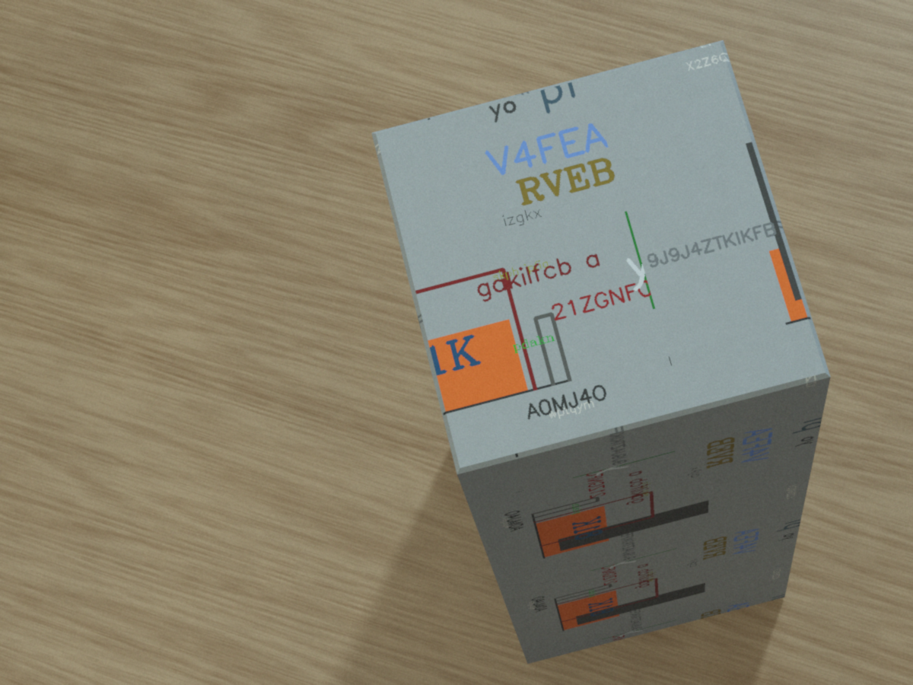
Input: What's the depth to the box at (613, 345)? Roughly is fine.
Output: 389 millimetres.
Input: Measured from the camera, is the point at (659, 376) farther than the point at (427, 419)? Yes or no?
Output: No.
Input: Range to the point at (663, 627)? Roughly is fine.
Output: 558 millimetres.
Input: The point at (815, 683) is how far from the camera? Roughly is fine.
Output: 551 millimetres.
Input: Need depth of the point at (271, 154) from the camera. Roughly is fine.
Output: 615 millimetres.
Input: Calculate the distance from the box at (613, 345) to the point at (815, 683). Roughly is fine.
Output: 194 millimetres.
